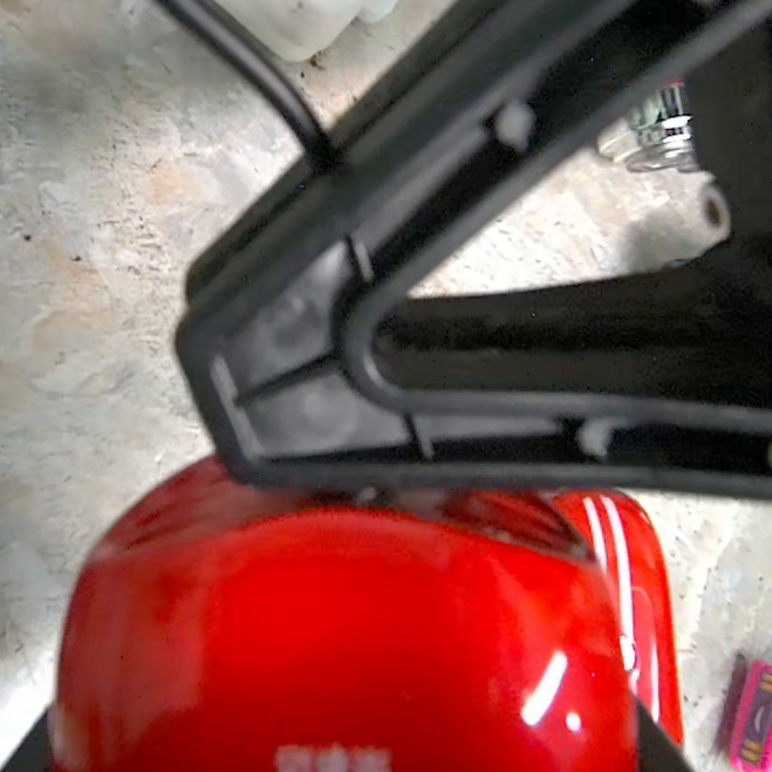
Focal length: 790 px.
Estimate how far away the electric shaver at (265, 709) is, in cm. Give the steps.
True span ≈ 5.6 cm
Endpoints: (50, 709), (637, 709)
Span in pixels = 637 − 50 = 587 px
Depth = focal length × true span ÷ span in pixels = 790 × 5.6 ÷ 587 = 7.5 cm
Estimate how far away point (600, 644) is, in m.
0.075
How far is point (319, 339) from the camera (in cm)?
7.3
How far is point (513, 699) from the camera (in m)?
0.069
